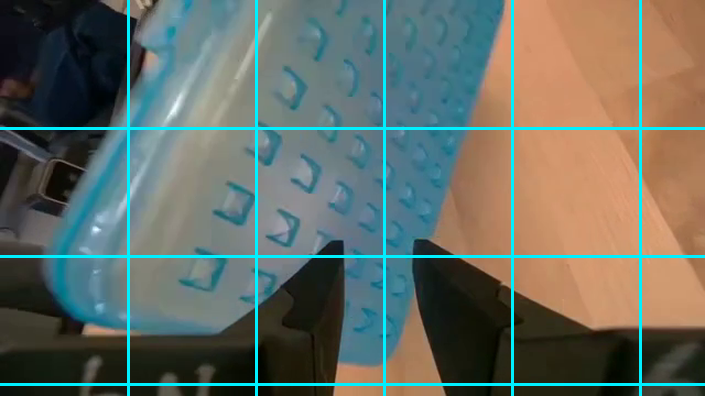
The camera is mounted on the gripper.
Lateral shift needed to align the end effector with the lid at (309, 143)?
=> left: 0.9 inches
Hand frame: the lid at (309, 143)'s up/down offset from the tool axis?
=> up: 1.3 inches
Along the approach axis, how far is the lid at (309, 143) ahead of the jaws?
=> approximately 0.7 inches
